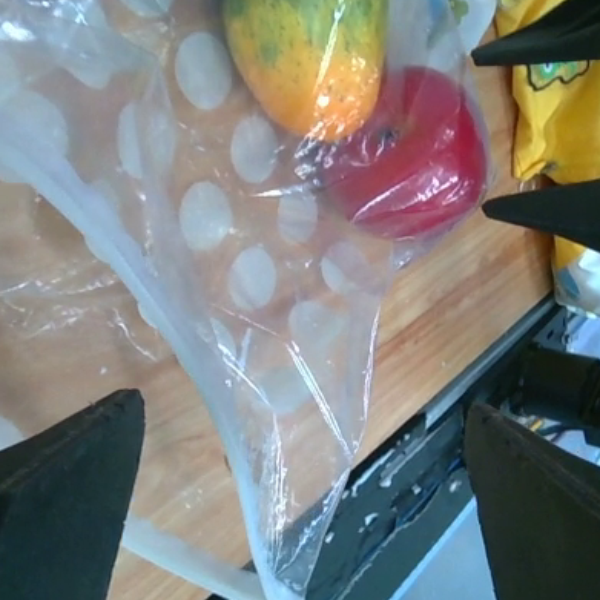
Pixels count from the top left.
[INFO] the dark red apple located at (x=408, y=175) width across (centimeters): 6
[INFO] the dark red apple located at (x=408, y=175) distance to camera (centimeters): 26
